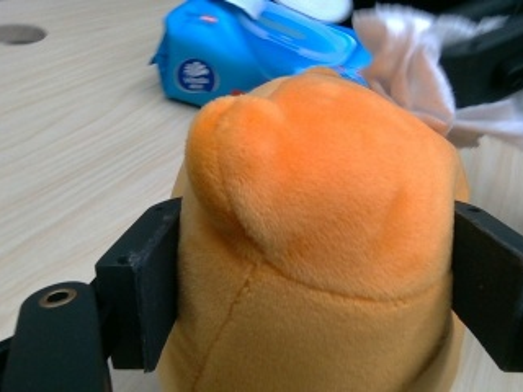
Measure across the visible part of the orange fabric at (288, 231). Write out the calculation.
Actual size ≈ 6.2 cm
Edge pixels: (180, 228), (451, 237)
Size in pixels = √((451 − 180)² + (237 − 228)²) = 271 px
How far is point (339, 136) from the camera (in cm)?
6.9
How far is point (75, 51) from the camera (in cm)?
34.3
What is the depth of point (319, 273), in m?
0.066
